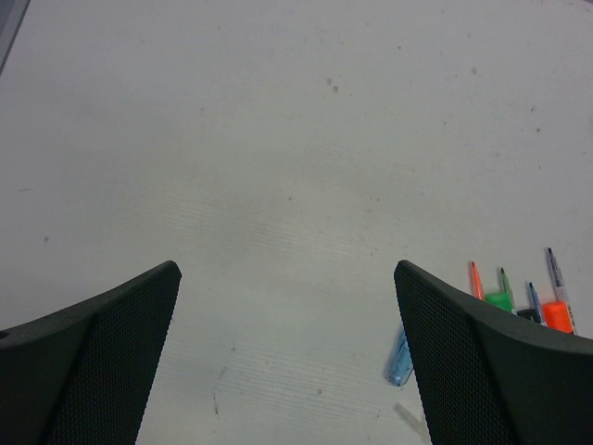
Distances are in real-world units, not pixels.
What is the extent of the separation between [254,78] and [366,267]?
0.751 ft

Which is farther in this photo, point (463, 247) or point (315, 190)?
point (463, 247)

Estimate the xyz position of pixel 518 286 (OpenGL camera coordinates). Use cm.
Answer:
(24.4, -7.0, -40.5)

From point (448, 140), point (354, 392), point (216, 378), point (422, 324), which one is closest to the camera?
point (422, 324)

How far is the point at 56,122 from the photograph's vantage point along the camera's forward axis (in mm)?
333

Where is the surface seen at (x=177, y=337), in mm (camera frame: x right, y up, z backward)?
(-114, -103, -328)

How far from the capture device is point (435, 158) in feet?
1.33

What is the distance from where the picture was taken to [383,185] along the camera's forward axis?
15.30 inches

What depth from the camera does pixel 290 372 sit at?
344mm

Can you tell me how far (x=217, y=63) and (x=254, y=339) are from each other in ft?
0.92

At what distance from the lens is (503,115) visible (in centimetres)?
43.3

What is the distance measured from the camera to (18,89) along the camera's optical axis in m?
0.33

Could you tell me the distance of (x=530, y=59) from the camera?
17.83 inches

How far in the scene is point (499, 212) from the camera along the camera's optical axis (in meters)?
0.41

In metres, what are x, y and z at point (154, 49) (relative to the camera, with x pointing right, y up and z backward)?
(-0.149, 0.177, -0.360)

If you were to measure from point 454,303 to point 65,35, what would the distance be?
0.42 metres

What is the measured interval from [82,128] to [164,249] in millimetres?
139

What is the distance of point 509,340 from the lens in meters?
0.07

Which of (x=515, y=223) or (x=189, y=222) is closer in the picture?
(x=189, y=222)

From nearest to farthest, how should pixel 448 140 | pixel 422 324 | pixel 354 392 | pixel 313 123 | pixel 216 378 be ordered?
pixel 422 324 < pixel 216 378 < pixel 354 392 < pixel 313 123 < pixel 448 140

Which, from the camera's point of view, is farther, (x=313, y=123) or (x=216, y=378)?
(x=313, y=123)

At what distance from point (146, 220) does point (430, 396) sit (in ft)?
0.98

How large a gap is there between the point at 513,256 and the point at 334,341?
23.0 cm
